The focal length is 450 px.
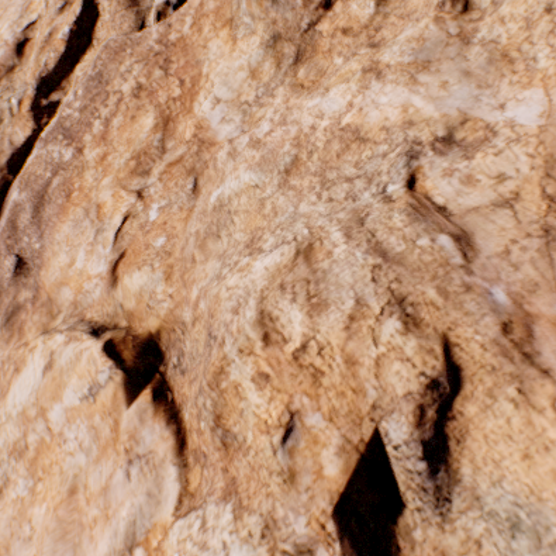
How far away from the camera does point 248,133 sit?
65.1 ft

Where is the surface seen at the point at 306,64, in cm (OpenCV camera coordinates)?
(132, -984, 1976)

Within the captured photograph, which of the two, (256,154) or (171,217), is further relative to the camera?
(171,217)

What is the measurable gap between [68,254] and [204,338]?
10.9 meters

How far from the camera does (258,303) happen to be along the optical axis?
1340 cm

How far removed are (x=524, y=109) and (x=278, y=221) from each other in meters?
8.47

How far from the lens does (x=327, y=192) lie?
587 inches

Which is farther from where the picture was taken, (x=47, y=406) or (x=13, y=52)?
(x=13, y=52)

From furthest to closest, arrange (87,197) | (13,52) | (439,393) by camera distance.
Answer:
(13,52) → (87,197) → (439,393)

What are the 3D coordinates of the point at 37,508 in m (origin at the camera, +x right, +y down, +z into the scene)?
(-7.91, 7.58, 16.63)

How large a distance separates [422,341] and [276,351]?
13.0 feet

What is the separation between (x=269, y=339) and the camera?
12800 millimetres

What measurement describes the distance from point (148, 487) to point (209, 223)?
9.59 m

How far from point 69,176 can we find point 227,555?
1952 cm

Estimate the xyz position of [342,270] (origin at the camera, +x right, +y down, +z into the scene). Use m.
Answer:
(1.83, -0.23, 12.35)

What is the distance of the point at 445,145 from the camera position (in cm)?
1338

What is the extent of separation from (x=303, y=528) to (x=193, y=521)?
3.58 meters

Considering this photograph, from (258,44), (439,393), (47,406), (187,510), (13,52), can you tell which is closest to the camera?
(439,393)

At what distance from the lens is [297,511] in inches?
450

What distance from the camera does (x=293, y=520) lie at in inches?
449

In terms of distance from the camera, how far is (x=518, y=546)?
997 centimetres

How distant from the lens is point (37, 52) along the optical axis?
116 feet

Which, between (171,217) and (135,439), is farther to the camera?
(171,217)
